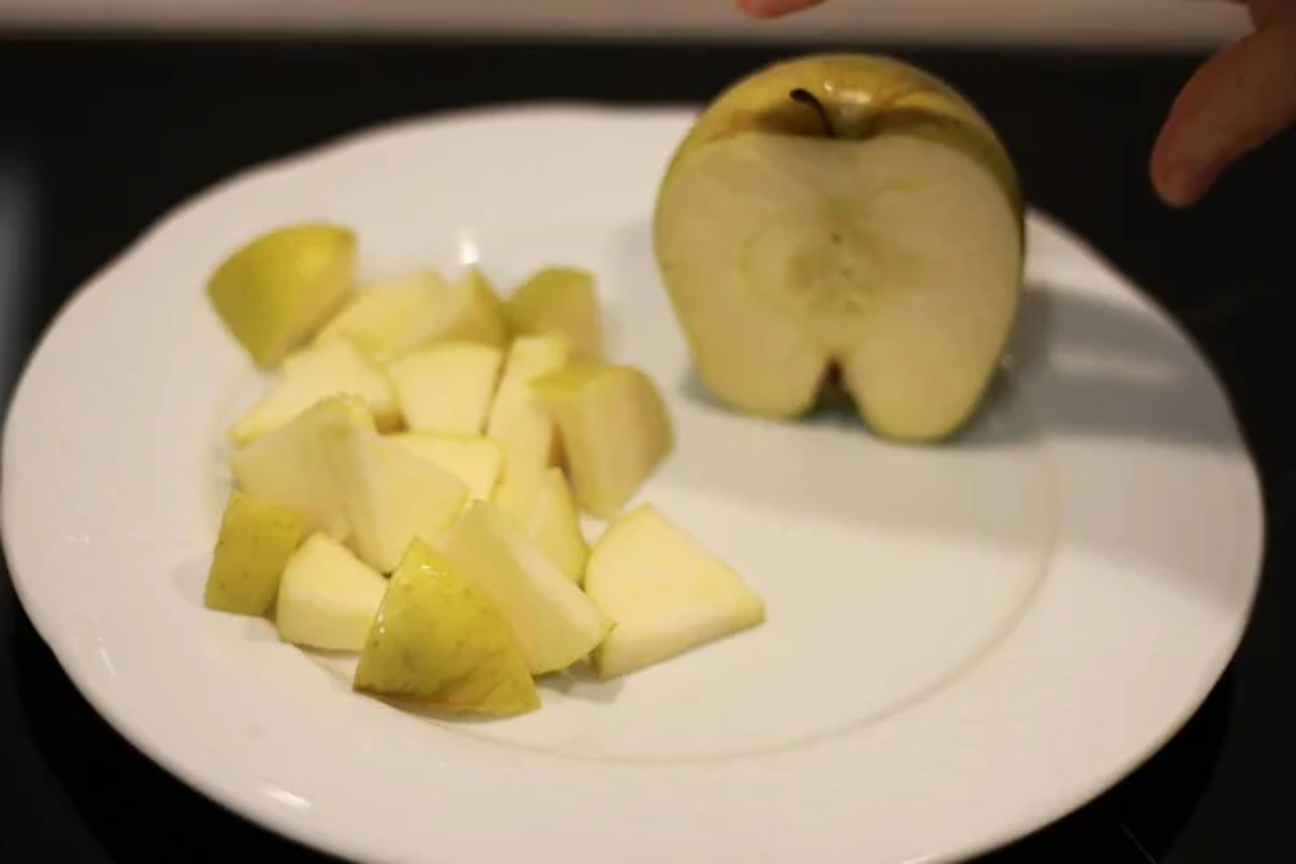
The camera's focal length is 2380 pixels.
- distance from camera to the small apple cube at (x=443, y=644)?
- I'd say 0.43 m.
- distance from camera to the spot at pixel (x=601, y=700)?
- I'd say 0.44 m.
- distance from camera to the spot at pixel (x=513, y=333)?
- I'd say 0.53 m.
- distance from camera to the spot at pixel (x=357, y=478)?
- I'd say 0.46 m.
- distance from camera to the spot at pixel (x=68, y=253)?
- I'd say 0.57 m.
